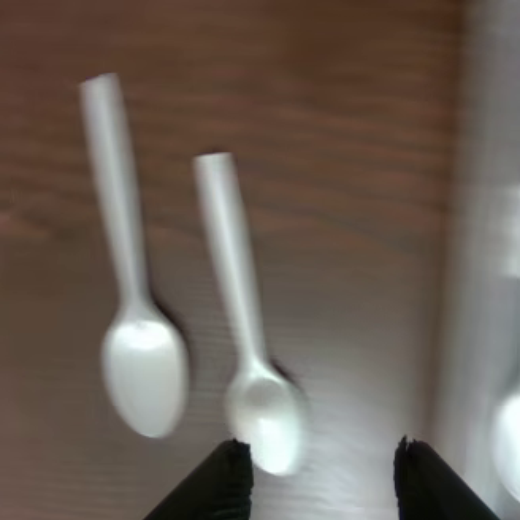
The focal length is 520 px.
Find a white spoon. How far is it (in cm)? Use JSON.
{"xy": [143, 346], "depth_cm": 25.8}
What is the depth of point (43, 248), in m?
0.245
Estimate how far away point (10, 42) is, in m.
0.223
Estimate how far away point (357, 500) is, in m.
0.283
